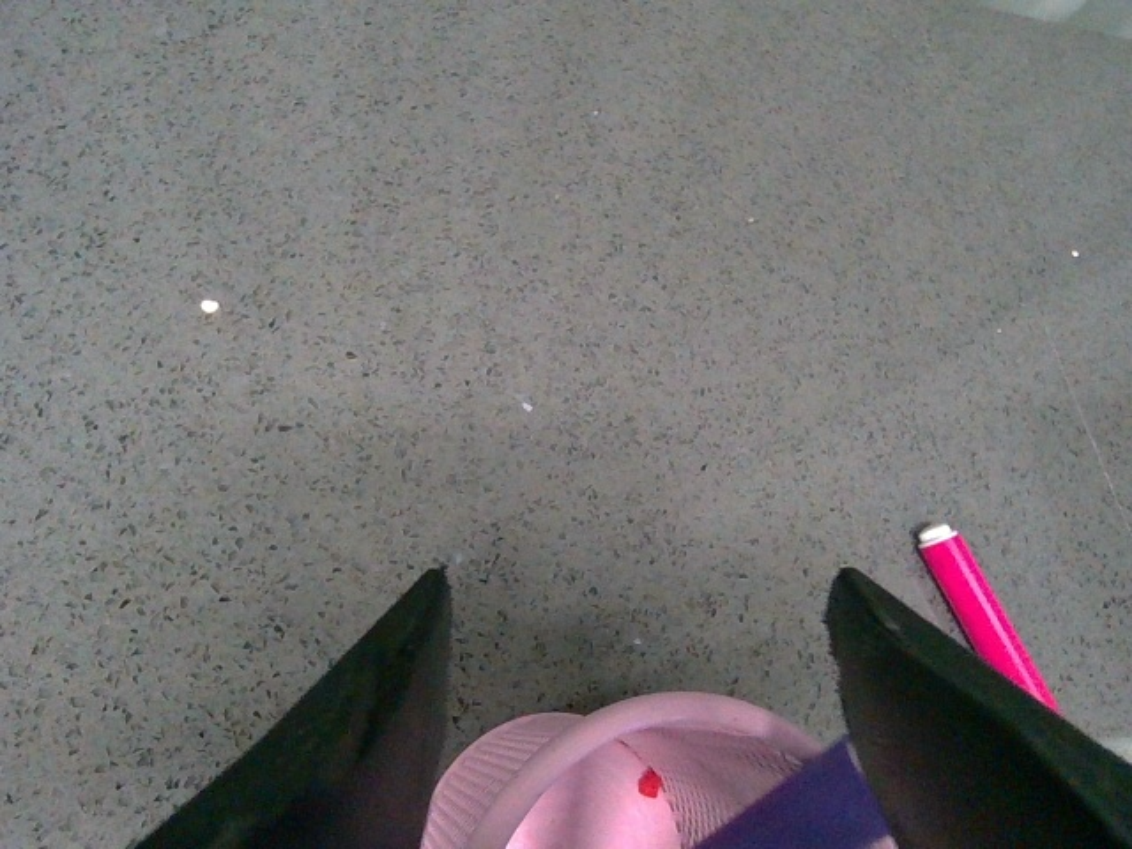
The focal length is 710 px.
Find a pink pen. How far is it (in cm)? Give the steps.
Location: (945, 552)
Opposite edges: (967, 634), (1005, 612)
Size in pixels = sqrt((1005 - 967)^2 + (634 - 612)^2) = 44 px
True size ≈ 1.6 cm
Depth = focal length * true size / size in pixels = 710 * 1.6 / 44 = 25.8 cm
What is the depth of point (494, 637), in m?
0.221
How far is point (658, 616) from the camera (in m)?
0.238
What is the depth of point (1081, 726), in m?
0.270
